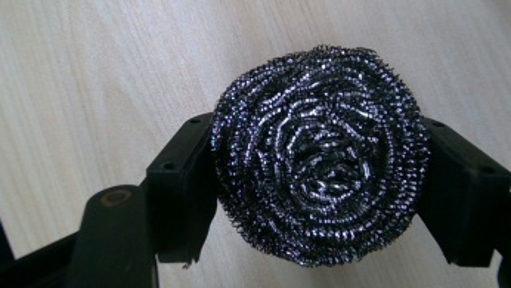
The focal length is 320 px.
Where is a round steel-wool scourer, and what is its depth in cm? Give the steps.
Location: (321, 135)
Edge pixels: (305, 51), (338, 263)
Size in pixels = sqrt((338 - 305)^2 + (263 - 51)^2) = 215 px
Actual size: about 4.6 cm
Distance from the camera = focal length * actual size / size in pixels = 320 * 4.6 / 215 = 6.8 cm
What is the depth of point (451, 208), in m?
0.068
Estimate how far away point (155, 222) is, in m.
0.064
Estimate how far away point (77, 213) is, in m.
0.139
